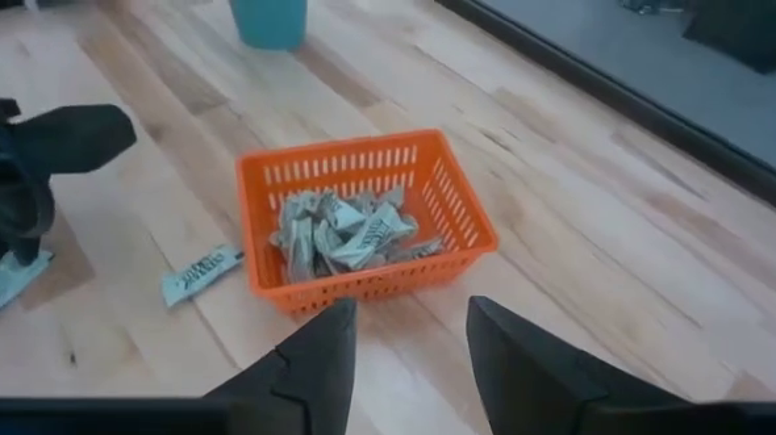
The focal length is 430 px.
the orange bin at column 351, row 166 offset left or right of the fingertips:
1.0 inches to the left
